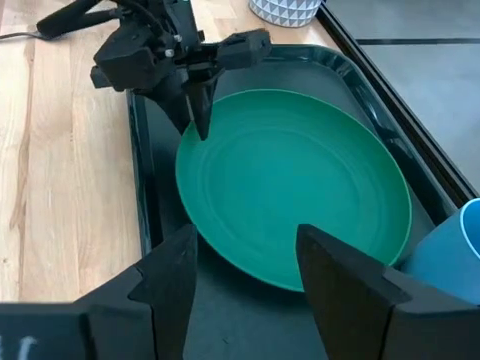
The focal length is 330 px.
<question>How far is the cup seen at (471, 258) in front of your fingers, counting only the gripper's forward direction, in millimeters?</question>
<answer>118</answer>
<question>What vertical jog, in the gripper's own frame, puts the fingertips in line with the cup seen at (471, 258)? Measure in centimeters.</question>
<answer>8.8 down</answer>
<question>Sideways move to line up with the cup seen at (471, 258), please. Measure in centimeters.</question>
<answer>18.9 to the right</answer>
